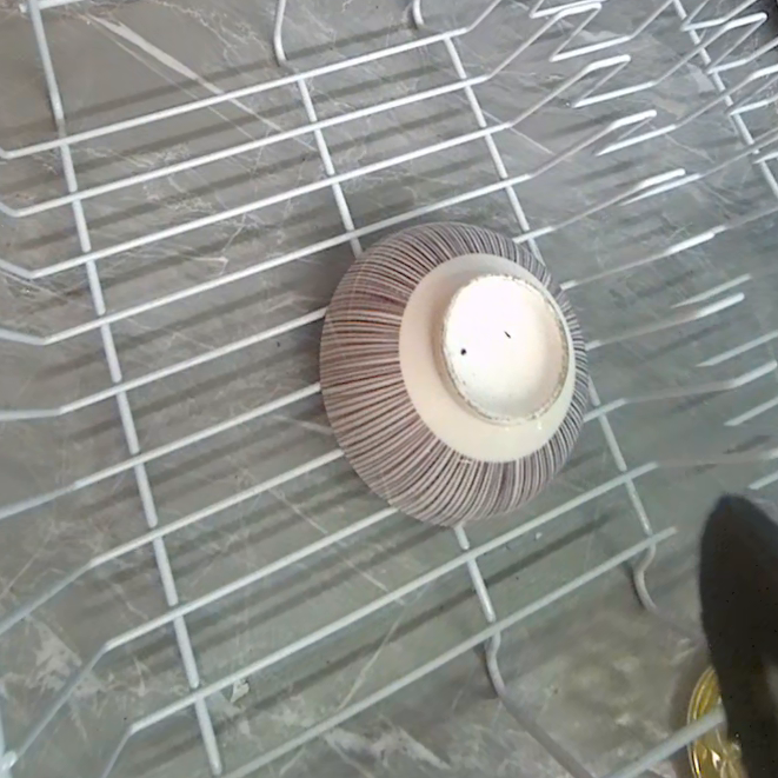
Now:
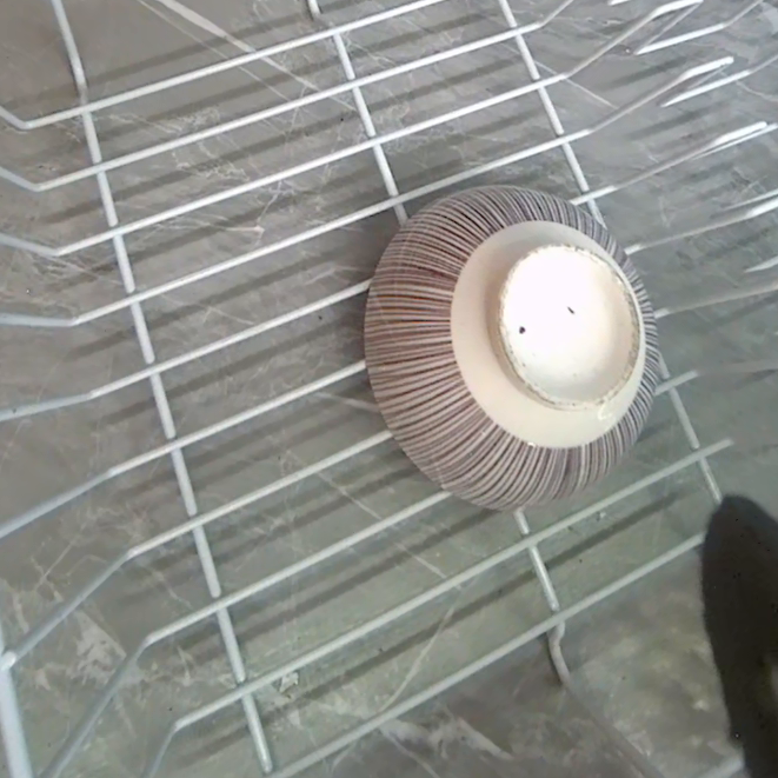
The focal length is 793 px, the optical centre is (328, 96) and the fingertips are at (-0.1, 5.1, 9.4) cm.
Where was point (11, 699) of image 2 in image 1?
out of view
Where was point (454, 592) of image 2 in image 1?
[397, 605]
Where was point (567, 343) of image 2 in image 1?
[503, 364]
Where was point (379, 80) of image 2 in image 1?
[339, 123]
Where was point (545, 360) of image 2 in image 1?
[483, 379]
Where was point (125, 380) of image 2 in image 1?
[94, 397]
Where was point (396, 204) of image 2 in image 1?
[351, 237]
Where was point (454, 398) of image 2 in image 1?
[401, 415]
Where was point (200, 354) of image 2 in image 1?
[165, 375]
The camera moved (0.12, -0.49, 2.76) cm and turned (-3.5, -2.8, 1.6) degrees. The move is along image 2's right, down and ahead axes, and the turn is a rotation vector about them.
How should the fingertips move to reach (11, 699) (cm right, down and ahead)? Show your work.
Match in image 1: out of view, so can't triangulate
Depth by eye ≈ 17.7 cm
Right of the camera ≈ -7.1 cm
Down from the camera ≈ 12.6 cm
From the fingertips = (right, down, depth) - fingertips = (-7.1, 12.6, 17.7) - (-0.1, 5.1, 9.4) = (-7.0, 7.5, 8.3) cm
Is that point where the fingertips would close? no
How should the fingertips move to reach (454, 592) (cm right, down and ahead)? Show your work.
Match in image 1: (397, 605)
Lens distortion: small
Corrected for the turn = (397, 605) rotated by (3.5, 2.8, -1.6) degrees = (446, 539)
Shift in y = 539 - 592 = -53 px
Pixels from centre = 539 - 96 = 443 px
Depth = (focal length * move down - pixels from centre * move ahead) / shift = (793 * (-0.49) - 443 * 2.76) / (-53) = (-388.57 - 1222.68) / (-53) = -1611.25 / (-53) = 30.4 cm
Right of the camera ≈ 4.9 cm
Down from the camera ≈ 17.8 cm
From the fingertips = (right, down, depth) - fingertips = (4.9, 17.8, 30.4) - (-0.1, 5.1, 9.4) = (5.0, 12.7, 21.0) cm
Is that point where the fingertips would close? no
